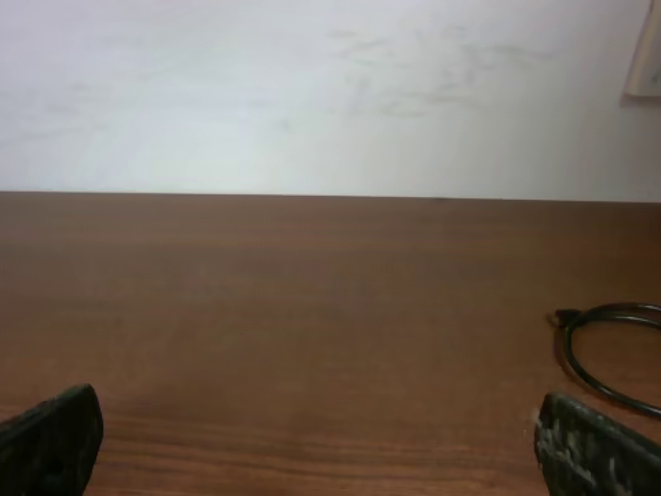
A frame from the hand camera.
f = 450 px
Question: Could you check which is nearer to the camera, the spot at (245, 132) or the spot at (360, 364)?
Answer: the spot at (360, 364)

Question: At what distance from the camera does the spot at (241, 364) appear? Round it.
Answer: approximately 35 centimeters

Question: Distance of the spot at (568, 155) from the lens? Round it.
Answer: approximately 60 centimeters

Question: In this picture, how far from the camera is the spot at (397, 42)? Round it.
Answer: approximately 54 centimeters

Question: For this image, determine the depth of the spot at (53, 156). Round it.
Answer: approximately 62 centimeters

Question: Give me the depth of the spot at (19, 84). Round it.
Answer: approximately 58 centimeters

